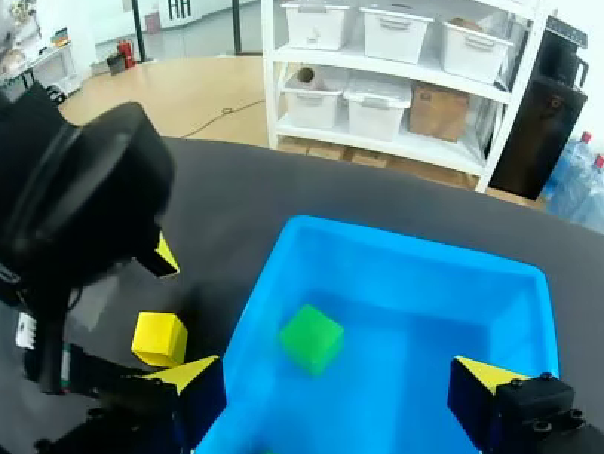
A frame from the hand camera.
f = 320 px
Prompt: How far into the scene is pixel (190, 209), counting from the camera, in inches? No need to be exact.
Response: around 12 inches

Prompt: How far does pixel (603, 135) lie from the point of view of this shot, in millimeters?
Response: around 1097 millimeters

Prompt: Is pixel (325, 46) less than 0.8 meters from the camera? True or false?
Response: false

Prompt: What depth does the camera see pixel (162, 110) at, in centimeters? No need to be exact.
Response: around 211 centimeters

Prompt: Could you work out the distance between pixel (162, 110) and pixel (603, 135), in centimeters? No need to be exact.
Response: around 292 centimeters

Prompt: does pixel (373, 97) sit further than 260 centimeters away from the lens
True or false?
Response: false

